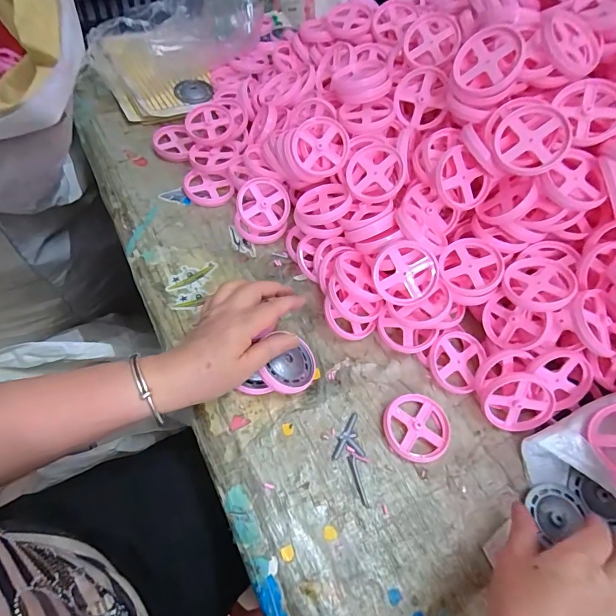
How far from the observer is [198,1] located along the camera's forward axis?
0.637 m

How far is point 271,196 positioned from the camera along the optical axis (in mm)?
489

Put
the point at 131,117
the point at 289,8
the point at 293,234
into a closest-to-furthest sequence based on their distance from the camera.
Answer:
the point at 293,234 < the point at 131,117 < the point at 289,8

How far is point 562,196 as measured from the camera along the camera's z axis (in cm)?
37.9

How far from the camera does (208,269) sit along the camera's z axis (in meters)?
0.462

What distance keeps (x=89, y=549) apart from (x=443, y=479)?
12.16 inches

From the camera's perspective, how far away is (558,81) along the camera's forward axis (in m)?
0.405

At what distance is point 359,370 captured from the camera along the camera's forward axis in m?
0.417

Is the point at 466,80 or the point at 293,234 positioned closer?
the point at 466,80

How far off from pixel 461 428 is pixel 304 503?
6.85 inches

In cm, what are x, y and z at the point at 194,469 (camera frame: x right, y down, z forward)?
(-11.4, 16.2, 39.4)

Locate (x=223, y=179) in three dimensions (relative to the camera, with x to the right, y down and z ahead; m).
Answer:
(-0.114, -0.173, 0.531)

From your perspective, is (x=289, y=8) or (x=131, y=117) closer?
(x=131, y=117)

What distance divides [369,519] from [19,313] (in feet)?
2.445

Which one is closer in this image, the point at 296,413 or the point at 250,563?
the point at 250,563

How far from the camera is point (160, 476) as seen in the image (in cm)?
38.9

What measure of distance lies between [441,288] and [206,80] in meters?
0.518

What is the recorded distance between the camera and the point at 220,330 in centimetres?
33.3

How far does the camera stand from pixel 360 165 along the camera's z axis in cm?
45.4

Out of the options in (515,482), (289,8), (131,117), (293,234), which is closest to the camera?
(515,482)

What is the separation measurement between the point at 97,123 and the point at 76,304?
1.360 ft

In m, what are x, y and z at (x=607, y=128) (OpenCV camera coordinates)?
(0.295, -0.177, 0.387)

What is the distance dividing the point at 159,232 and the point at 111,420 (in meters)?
0.250
